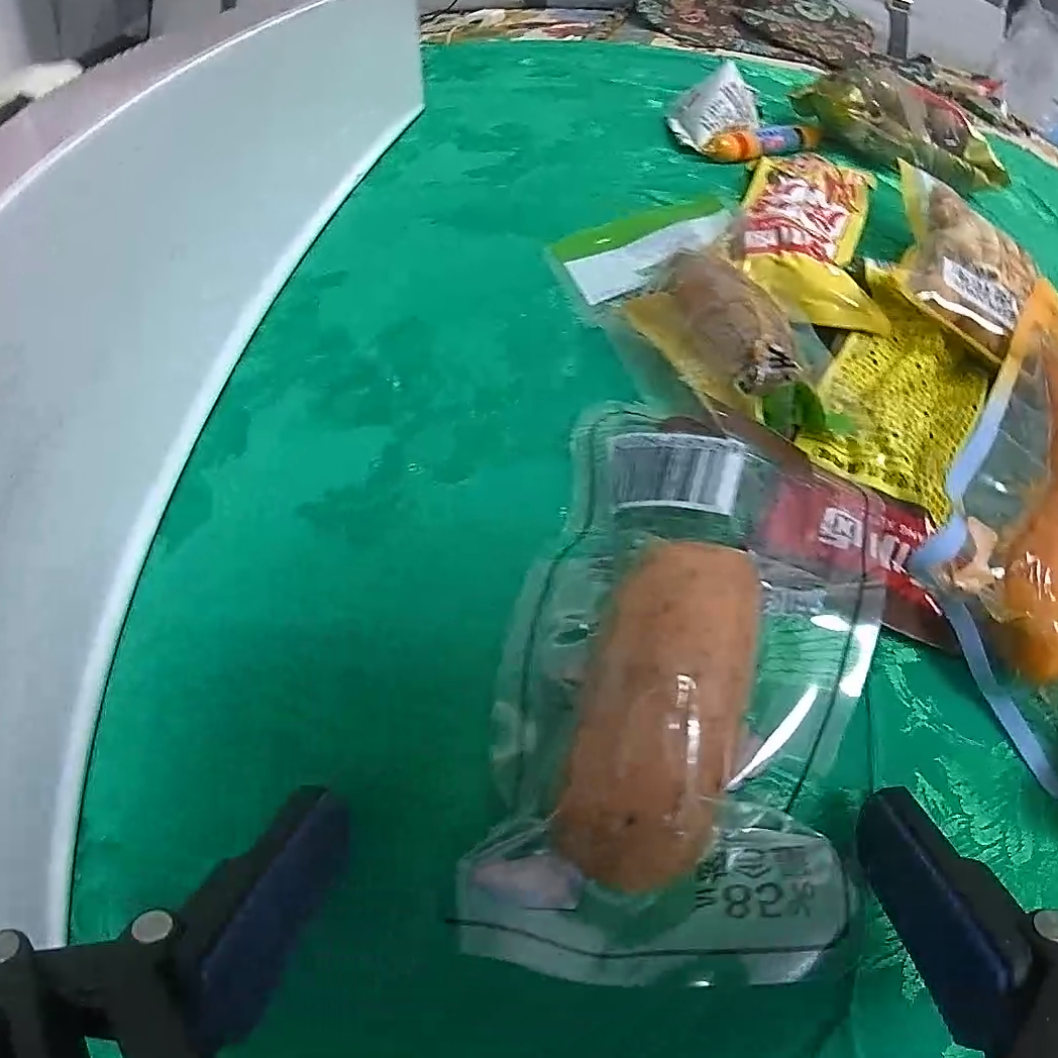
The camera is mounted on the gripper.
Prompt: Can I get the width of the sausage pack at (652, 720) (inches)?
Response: 3

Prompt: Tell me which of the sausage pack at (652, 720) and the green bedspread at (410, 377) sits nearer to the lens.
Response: sausage pack

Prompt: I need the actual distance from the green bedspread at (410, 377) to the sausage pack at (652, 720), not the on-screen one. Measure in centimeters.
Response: 12

